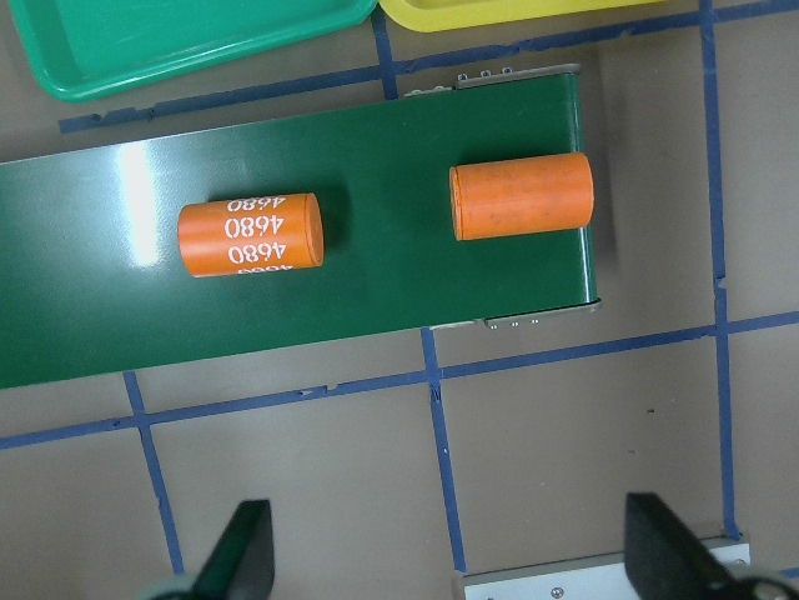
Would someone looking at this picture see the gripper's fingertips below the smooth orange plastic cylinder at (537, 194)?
yes
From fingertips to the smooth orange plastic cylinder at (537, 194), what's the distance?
23.3 cm
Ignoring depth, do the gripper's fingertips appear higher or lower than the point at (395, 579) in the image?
higher
